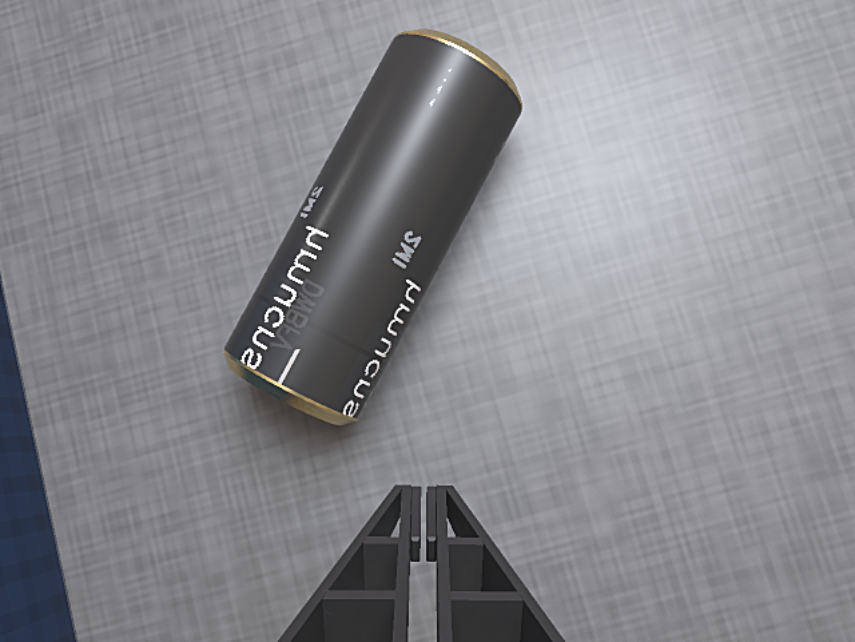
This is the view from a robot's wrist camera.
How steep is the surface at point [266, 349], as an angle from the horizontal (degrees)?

14

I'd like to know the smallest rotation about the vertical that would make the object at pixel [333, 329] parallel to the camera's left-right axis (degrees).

62

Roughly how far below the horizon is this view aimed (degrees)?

81

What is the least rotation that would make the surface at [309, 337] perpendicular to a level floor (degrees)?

80

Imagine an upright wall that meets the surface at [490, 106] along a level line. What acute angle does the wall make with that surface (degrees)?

42

